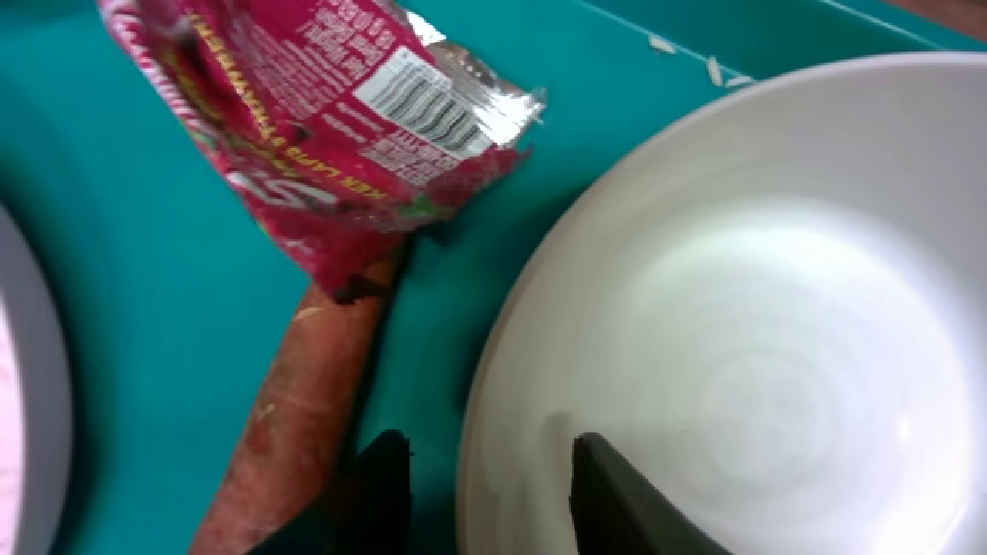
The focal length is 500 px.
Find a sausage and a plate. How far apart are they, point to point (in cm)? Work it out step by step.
Sausage: pixel (286, 454), depth ≈ 10.0 cm
Plate: pixel (742, 329), depth ≈ 10.1 cm
Gap in the image plane ≈ 9.6 cm
Depth gap = 10.1 - 10.0 = 0.1 cm
Distance = sqrt(gap in the image plane^2 + depth gap^2) = sqrt(9.6^2 + 0.1^2) = 9.6 cm
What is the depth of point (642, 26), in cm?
11.4
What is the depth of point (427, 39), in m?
0.117
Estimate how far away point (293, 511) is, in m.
0.101
